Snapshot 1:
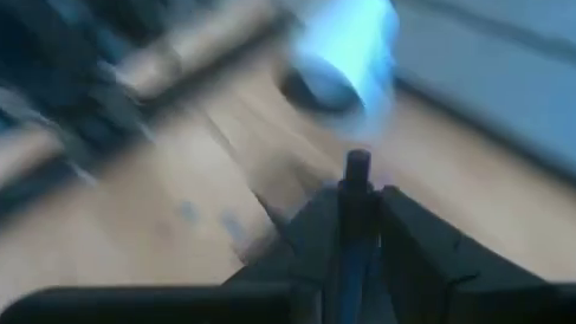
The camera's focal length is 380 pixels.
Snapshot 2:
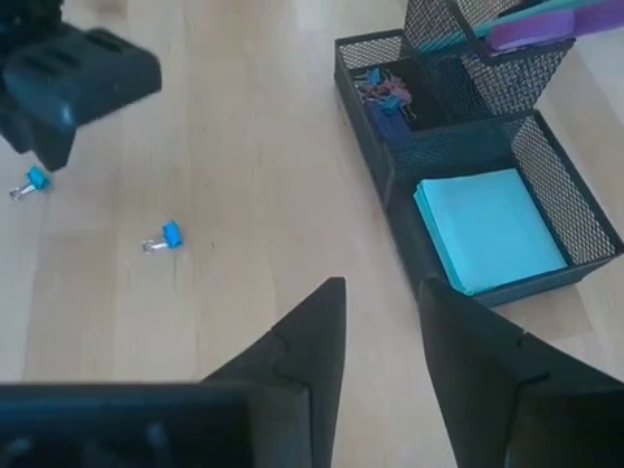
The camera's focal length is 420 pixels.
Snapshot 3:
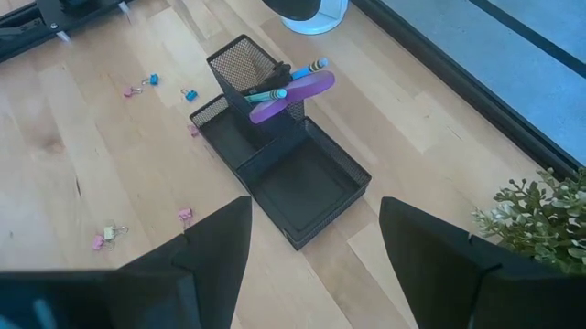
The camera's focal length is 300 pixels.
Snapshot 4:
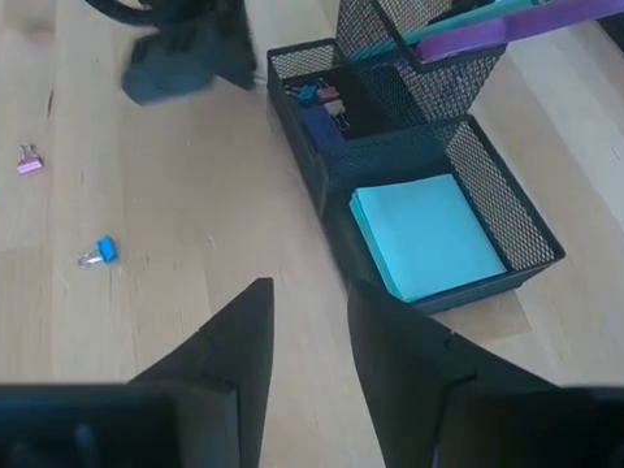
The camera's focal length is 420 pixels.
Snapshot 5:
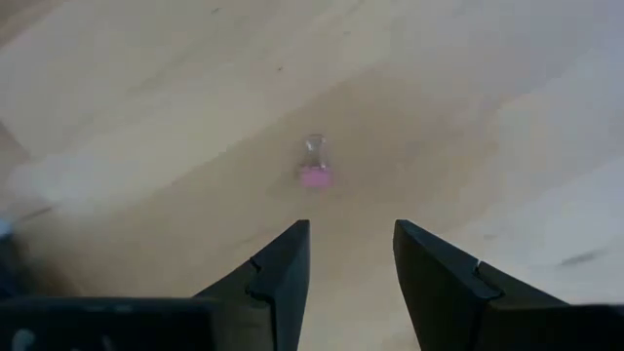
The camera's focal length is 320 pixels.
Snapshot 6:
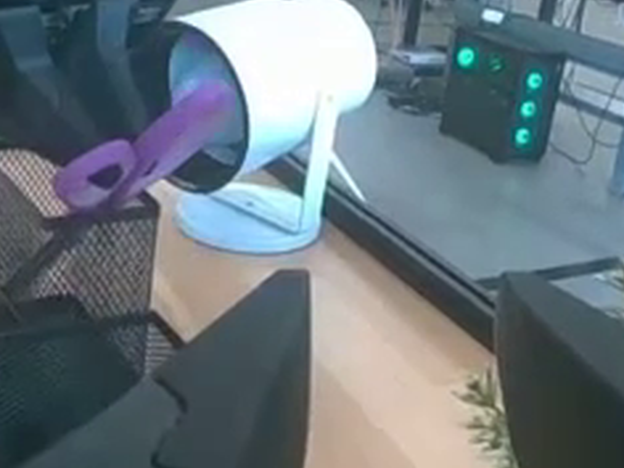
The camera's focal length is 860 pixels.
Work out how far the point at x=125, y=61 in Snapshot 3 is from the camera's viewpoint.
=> 0.462 m
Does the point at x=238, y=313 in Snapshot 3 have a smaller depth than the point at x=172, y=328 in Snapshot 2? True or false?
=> False
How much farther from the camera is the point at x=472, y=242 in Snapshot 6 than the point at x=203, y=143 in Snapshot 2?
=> 2.600 m
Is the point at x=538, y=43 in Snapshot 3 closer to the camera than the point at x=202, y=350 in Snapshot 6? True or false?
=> False
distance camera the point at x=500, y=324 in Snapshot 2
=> 0.075 m
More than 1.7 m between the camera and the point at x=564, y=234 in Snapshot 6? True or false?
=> True
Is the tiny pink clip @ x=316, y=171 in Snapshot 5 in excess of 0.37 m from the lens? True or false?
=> False
